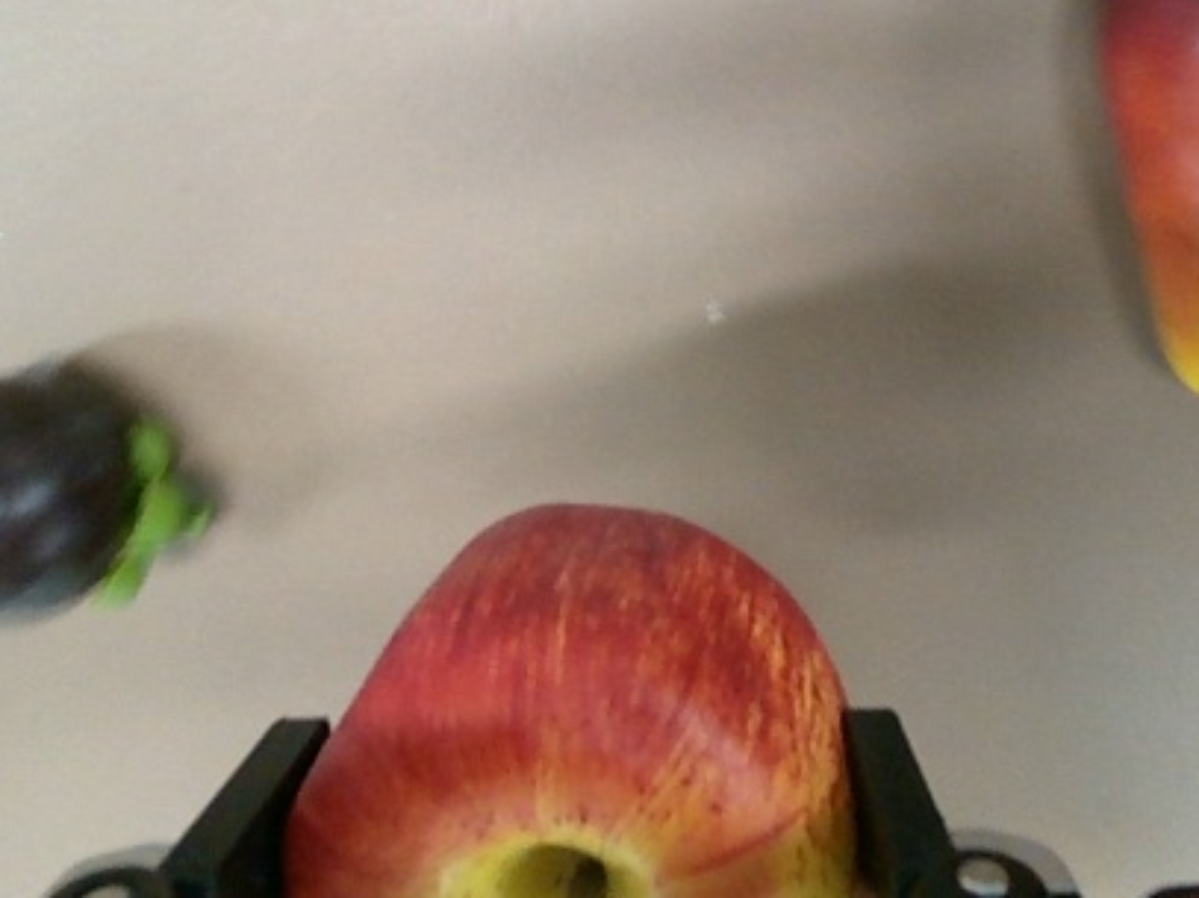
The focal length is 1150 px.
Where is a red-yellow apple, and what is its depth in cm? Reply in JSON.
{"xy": [575, 808], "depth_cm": 11.9}
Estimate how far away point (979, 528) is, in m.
0.293
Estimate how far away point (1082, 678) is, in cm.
30.7
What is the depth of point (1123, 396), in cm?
27.3
